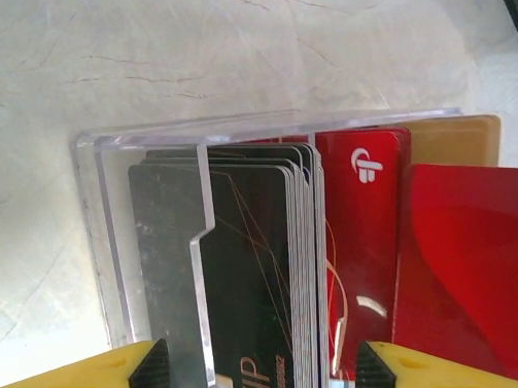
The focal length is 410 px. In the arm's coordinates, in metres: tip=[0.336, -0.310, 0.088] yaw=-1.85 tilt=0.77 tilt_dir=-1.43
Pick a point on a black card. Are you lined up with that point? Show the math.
Black card: pixel (250, 302)
Going straight down, the gripper lands at: (146, 293)
Offset right in the image ≈ 0.014 m
Offset up in the image ≈ 0.005 m (as if seen from straight overhead; perspective puts the point's pixel below the landing spot)
Image right, in the arm's axes = (cos(yaw), sin(yaw)) = (cos(-1.85), sin(-1.85)) = (-0.276, -0.961)
Image up, in the arm's axes = (-sin(yaw), cos(yaw)) = (0.961, -0.276)
Move = offset right × image right + offset up × image up = 0.014 × (-0.276, -0.961) + 0.005 × (0.961, -0.276) = (0.001, -0.015) m
Target = tip + move = (0.336, -0.310) + (0.001, -0.015) = (0.337, -0.325) m
Distance to move = √(0.001² + (-0.015)²) = 0.015 m
Lined up (within 0.02 m)? 0.015 < 0.02, so yes
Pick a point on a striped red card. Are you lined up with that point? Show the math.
Striped red card: pixel (482, 271)
Going straight down, the gripper lands at: (146, 293)
Offset right in the image ≈ 0.060 m
Offset up in the image ≈ 0.014 m
Image right, in the arm's axes = (cos(yaw), sin(yaw)) = (cos(-1.85), sin(-1.85)) = (-0.276, -0.961)
Image up, in the arm's axes = (-sin(yaw), cos(yaw)) = (0.961, -0.276)
Move = offset right × image right + offset up × image up = 0.060 × (-0.276, -0.961) + 0.014 × (0.961, -0.276) = (-0.003, -0.062) m
Target = tip + move = (0.336, -0.310) + (-0.003, -0.062) = (0.333, -0.372) m
Distance to move = √((-0.003)² + (-0.062)²) = 0.062 m
Lined up (within 0.02 m)? 0.062 ≥ 0.02, so no
